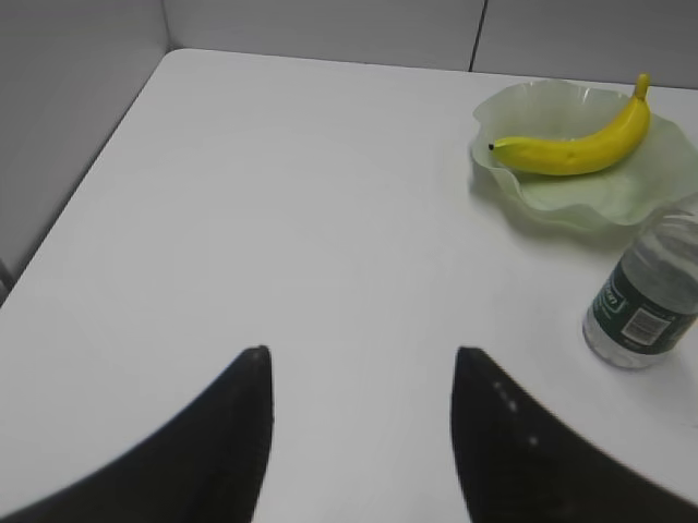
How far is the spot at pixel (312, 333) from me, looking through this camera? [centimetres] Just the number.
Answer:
41.0
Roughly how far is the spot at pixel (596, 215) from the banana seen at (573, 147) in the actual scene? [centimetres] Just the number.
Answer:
11.4
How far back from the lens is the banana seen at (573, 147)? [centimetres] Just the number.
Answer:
53.5
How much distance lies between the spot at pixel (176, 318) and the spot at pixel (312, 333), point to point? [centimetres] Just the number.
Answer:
10.6
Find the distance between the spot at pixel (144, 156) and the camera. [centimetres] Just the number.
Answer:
54.9
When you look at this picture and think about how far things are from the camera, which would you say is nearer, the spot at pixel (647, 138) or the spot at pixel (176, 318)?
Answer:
spot at pixel (176, 318)
